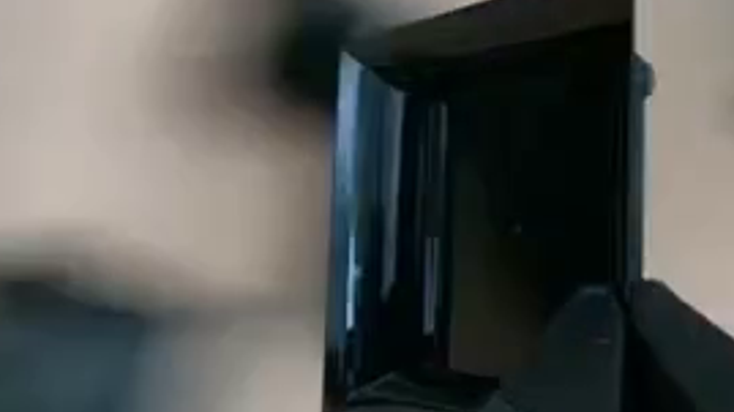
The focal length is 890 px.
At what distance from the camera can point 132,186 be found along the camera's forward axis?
0.272 metres

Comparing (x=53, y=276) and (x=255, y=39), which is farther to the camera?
(x=255, y=39)

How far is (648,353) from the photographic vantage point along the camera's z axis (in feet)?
0.270

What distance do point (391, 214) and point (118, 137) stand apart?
0.142 meters

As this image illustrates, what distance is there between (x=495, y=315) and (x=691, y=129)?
241mm

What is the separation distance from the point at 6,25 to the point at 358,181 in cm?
17.3

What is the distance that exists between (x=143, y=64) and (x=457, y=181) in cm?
16.8

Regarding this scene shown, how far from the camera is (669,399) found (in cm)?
7.6

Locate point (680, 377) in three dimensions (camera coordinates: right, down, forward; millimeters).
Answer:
(28, 15, 75)

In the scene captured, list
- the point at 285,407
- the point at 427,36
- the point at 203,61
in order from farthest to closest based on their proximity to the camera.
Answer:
the point at 203,61 > the point at 285,407 > the point at 427,36

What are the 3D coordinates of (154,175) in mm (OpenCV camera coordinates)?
(-61, -9, 275)

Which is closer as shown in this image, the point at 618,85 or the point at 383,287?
the point at 618,85

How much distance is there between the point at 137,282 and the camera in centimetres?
25.8

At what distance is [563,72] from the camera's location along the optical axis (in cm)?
13.3

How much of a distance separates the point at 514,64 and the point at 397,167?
3.1cm

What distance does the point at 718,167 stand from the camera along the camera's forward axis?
1.129 feet

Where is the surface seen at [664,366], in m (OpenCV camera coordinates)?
(0.027, 0.015, 0.078)

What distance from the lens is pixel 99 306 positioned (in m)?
0.252

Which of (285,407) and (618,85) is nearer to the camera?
(618,85)

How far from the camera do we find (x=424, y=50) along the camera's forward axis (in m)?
0.153

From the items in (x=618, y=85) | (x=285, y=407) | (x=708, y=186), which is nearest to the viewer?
(x=618, y=85)

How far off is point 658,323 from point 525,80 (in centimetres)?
6.2

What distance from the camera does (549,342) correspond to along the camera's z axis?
85mm
